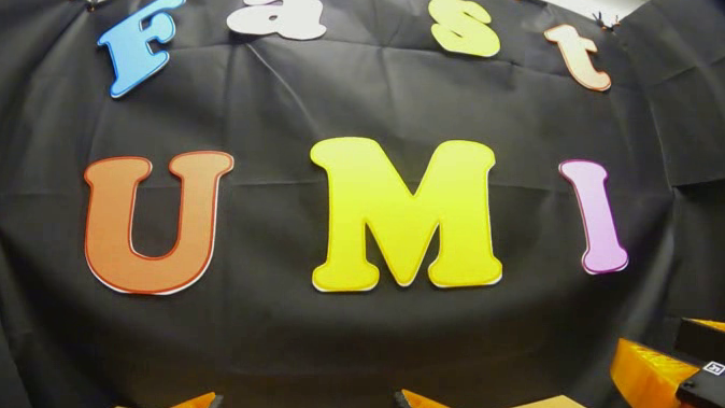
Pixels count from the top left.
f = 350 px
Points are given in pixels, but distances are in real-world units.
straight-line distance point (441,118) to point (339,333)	453 mm
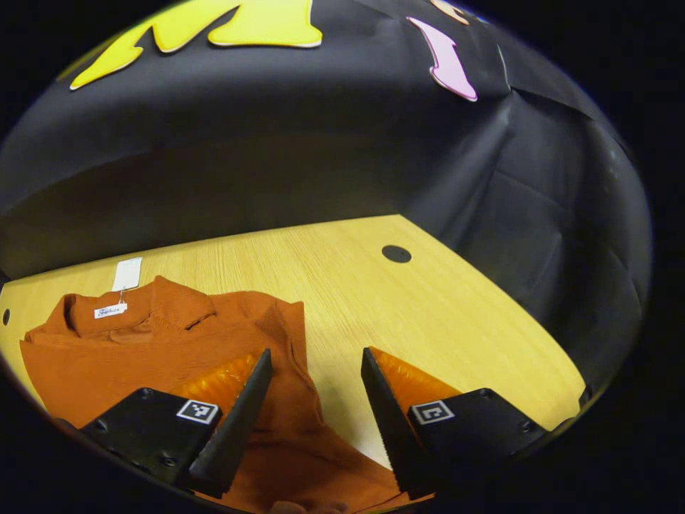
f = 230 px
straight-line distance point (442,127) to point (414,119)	86 mm
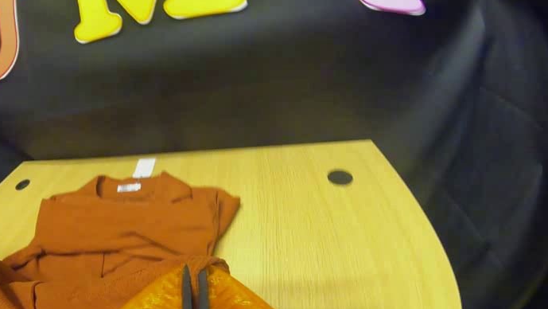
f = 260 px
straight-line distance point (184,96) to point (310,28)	301 mm
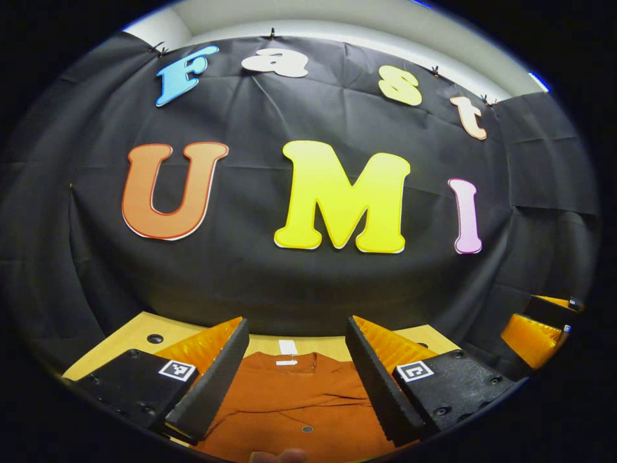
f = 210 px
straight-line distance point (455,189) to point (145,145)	942 mm
